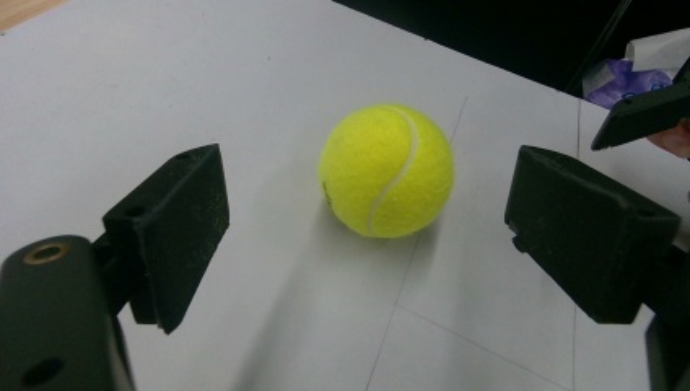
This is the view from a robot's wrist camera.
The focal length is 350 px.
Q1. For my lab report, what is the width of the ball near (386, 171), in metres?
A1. 0.063

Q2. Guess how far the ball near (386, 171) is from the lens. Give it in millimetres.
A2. 148

